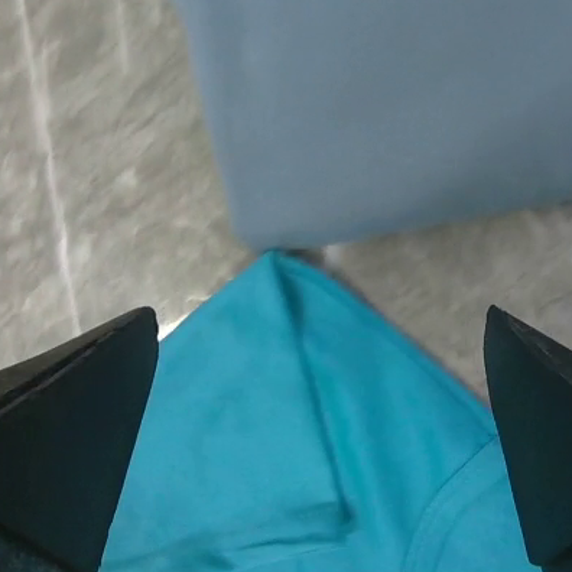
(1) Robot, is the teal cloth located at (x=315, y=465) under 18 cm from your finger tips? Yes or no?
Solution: Yes.
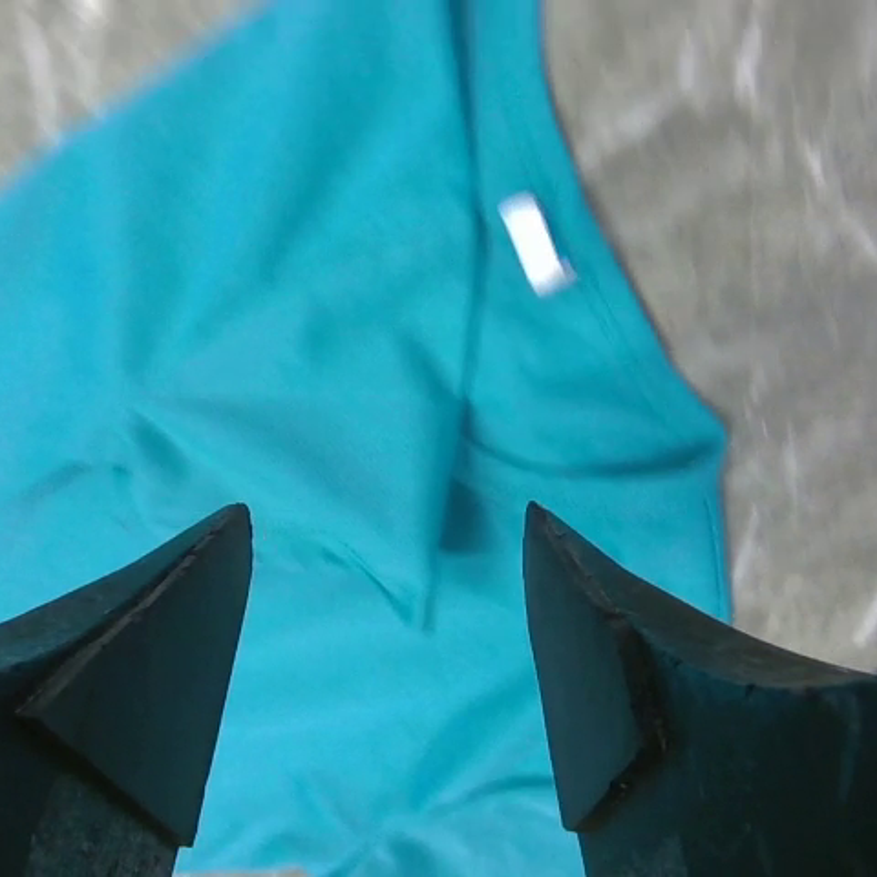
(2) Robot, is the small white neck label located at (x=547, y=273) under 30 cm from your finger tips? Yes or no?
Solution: Yes.
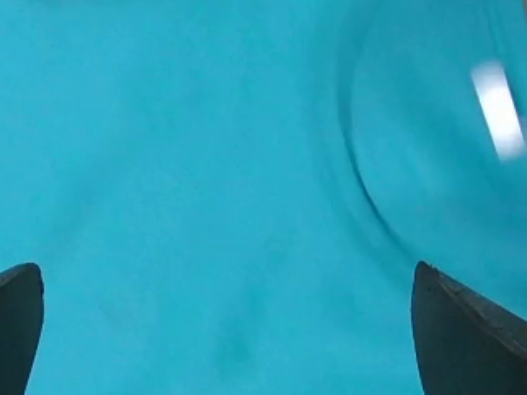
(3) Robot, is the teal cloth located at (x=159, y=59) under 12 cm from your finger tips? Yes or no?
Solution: No.
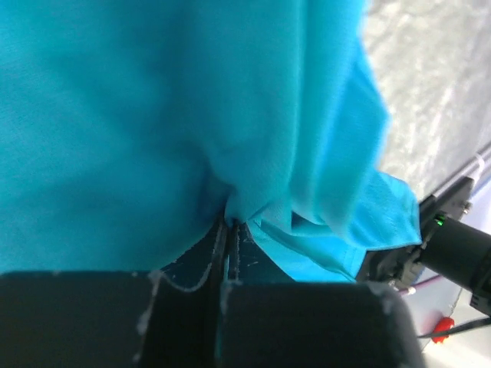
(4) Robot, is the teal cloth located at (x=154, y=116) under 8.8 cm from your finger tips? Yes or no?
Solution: Yes.
